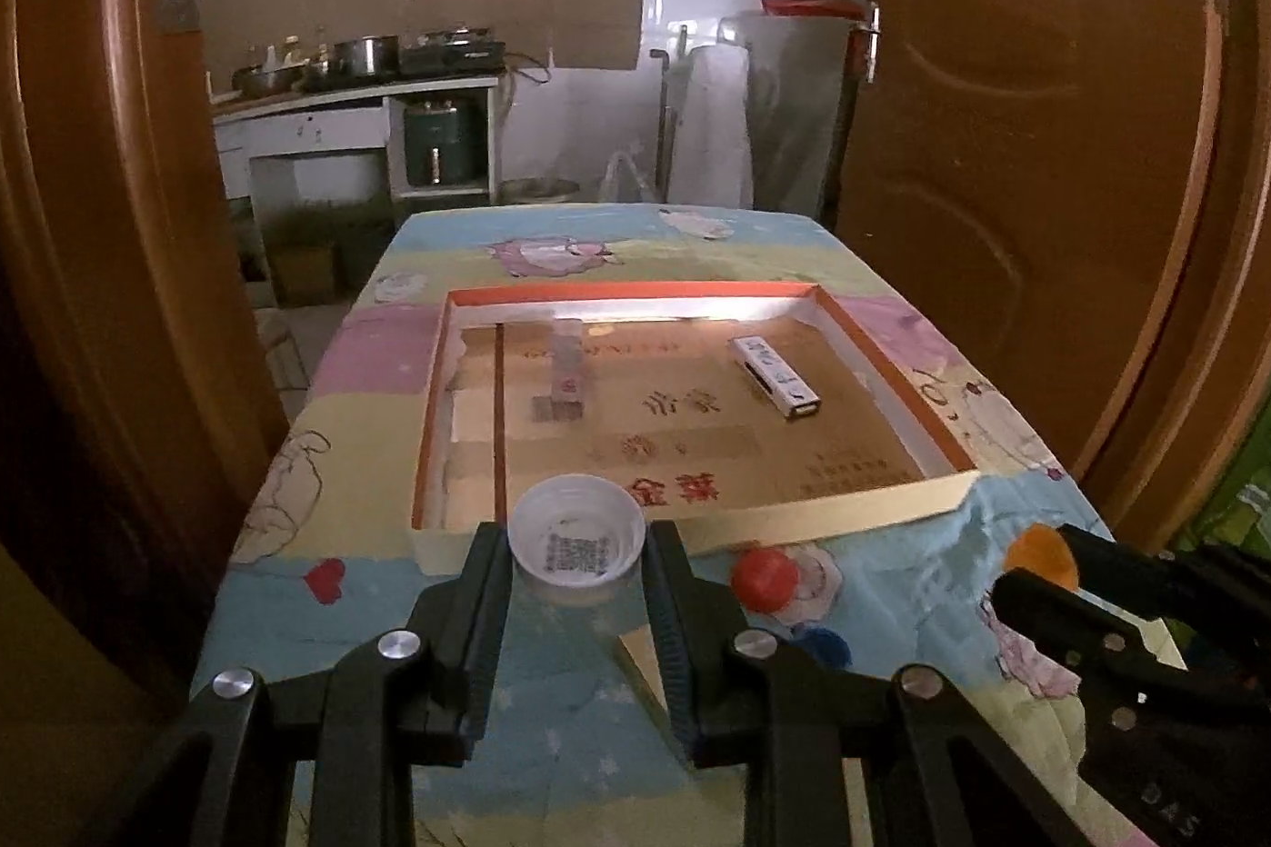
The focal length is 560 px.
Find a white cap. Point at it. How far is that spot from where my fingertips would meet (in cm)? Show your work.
Where the fingertips would meet: pixel (577, 538), depth ≈ 13.1 cm
White cap: pixel (575, 547), depth ≈ 12.4 cm
Forward = object depth - fingertip depth = 12.4 - 13.1 = -0.7 cm
Right of the fingertips ≈ 0.0 cm
Down from the fingertips ≈ 0.0 cm
Straight-line distance = sqrt(forward^2 + right^2 + down^2) = sqrt((-0.7)^2 + 0.0^2 + 0.0^2) = 0.7 cm
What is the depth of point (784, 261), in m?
0.56
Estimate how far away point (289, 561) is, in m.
0.24
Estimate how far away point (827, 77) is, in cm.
115.6
